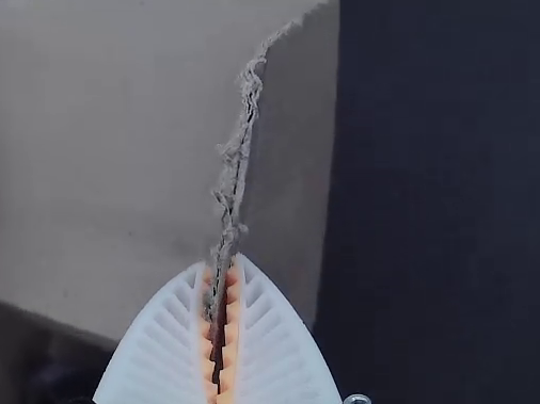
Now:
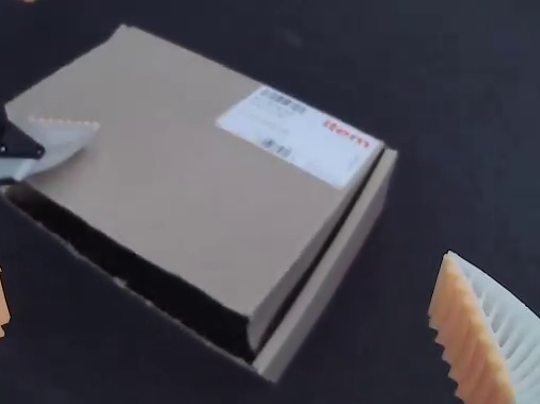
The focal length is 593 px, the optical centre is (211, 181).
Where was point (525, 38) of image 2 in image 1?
[498, 116]
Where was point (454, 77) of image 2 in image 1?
[409, 215]
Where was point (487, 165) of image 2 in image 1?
[474, 331]
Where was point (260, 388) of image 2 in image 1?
out of view
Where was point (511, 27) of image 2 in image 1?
[476, 106]
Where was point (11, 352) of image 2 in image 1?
out of view
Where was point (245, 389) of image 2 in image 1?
out of view
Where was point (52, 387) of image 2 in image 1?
out of view
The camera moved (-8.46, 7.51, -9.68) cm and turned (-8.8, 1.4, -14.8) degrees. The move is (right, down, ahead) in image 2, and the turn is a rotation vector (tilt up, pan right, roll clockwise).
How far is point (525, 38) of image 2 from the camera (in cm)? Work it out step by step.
Same point in image 1: (498, 116)
Lens distortion: too large to triangulate
Depth ≈ 40.0 cm
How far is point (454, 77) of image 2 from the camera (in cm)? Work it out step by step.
Same point in image 1: (409, 215)
Lens distortion: too large to triangulate
Depth ≈ 39.7 cm
